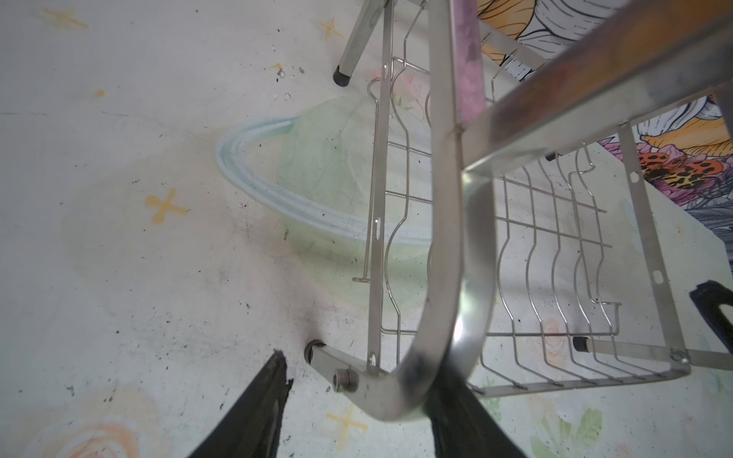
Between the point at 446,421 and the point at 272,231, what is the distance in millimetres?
157

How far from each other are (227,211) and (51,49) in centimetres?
14.4

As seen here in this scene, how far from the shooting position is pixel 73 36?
0.172 metres

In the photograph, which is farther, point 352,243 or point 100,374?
point 352,243

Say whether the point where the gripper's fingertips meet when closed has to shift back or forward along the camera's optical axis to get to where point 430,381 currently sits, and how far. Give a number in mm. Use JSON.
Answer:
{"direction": "back", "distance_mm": 31}

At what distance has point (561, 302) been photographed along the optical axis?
0.991 feet

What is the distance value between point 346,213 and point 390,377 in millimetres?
154

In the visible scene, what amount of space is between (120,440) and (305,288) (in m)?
0.121

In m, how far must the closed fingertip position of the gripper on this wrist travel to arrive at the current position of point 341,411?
0.117

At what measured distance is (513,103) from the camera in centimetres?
5.2

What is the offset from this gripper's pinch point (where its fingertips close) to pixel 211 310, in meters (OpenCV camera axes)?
(-0.093, 0.003, 0.073)

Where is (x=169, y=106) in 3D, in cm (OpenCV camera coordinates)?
(-13.5, -7.7, 18.5)

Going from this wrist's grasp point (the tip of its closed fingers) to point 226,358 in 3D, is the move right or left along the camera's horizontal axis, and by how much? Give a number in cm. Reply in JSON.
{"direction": "left", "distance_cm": 8.2}

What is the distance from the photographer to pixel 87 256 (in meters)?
0.150

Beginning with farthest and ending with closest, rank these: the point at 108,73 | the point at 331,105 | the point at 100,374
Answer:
the point at 331,105 → the point at 108,73 → the point at 100,374

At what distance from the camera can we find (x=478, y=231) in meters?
0.060

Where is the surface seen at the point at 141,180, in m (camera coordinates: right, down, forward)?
(-0.141, -0.025, 0.168)

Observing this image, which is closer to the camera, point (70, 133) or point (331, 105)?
point (70, 133)

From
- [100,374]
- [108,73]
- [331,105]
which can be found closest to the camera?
[100,374]

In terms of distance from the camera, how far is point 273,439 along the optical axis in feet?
0.264

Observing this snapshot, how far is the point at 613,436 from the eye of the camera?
0.286m

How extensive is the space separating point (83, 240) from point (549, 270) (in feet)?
1.383

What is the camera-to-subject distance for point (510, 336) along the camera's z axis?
0.260 meters

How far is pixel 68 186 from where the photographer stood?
153 millimetres

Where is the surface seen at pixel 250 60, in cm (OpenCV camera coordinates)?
(-9.1, -12.7, 21.8)

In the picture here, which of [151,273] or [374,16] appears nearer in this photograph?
[151,273]

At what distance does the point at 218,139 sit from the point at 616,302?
0.497 m
